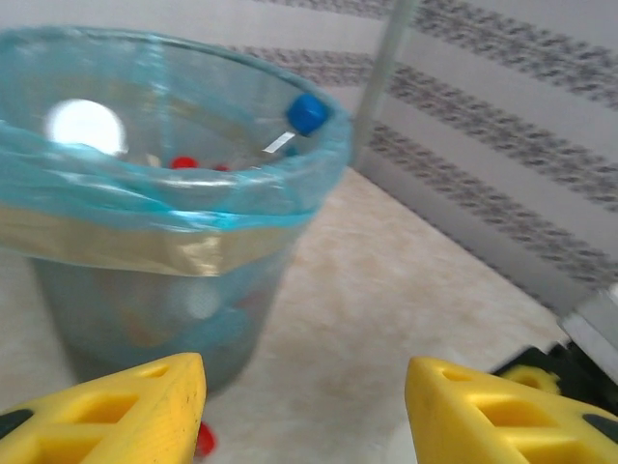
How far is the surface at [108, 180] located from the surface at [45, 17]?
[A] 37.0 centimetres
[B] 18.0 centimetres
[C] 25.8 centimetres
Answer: [A]
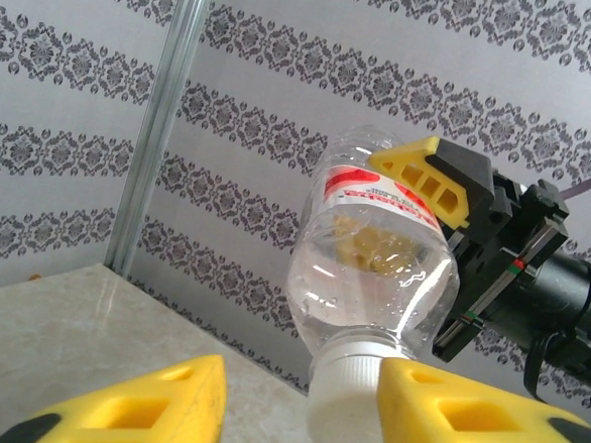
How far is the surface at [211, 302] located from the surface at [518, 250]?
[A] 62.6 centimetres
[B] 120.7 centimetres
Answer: [A]
